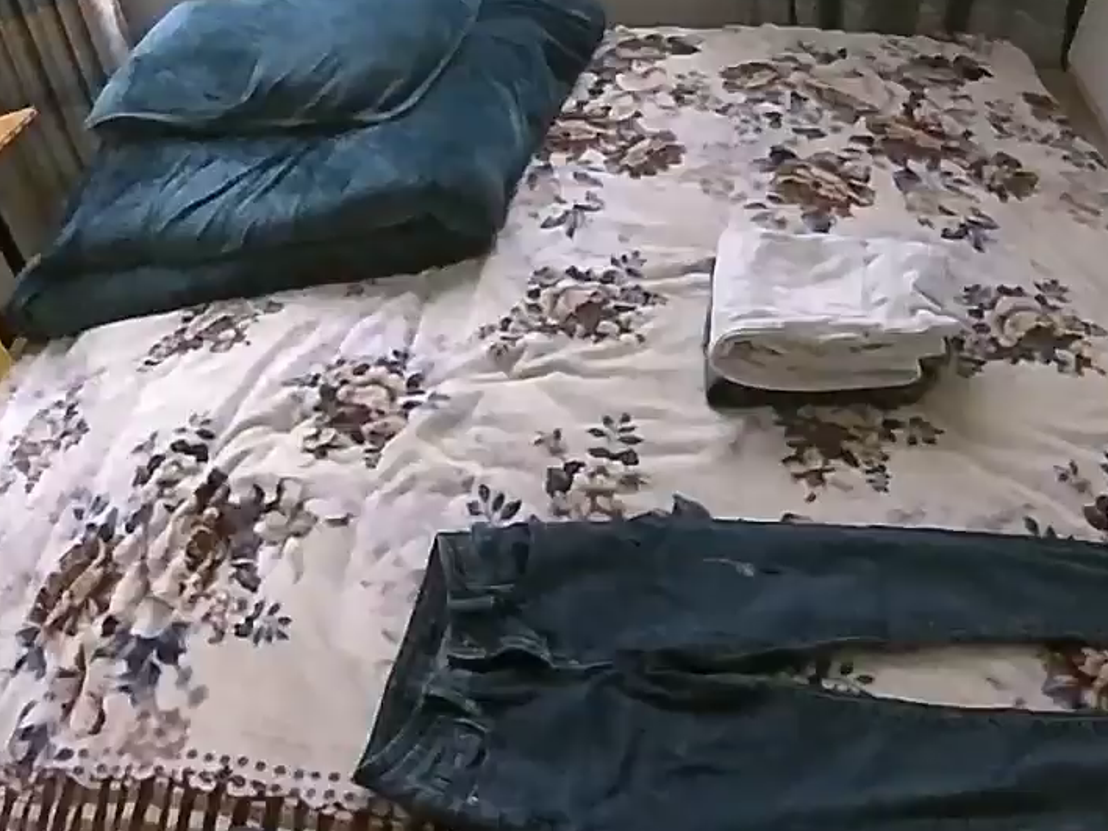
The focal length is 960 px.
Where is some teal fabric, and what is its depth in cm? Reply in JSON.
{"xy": [339, 50], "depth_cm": 127.5}
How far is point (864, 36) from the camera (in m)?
1.661
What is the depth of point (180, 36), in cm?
133.7
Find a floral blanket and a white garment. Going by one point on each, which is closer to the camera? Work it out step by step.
Floral blanket: pixel (139, 614), depth: about 90.3 cm
White garment: pixel (808, 311), depth: about 100.1 cm
Compare the depths: 90.3 < 100.1
Answer: floral blanket
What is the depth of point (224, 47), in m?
1.313
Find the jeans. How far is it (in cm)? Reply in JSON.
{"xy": [591, 686], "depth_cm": 83.4}
